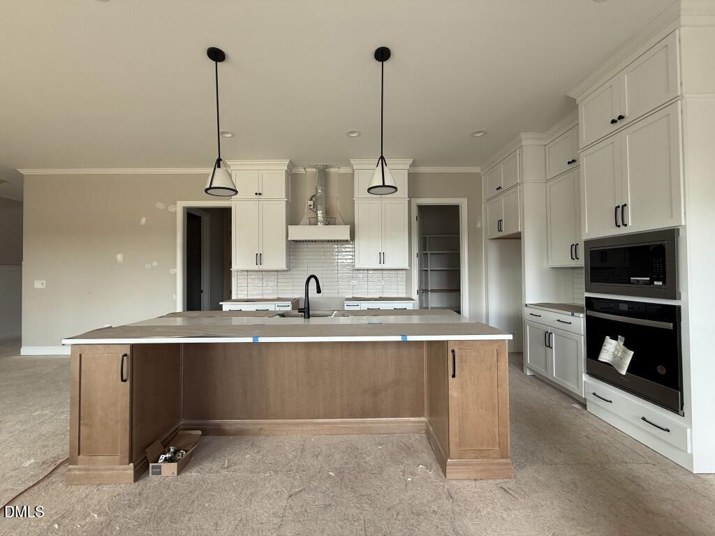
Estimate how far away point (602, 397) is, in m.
2.479
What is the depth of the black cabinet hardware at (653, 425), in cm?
204.5
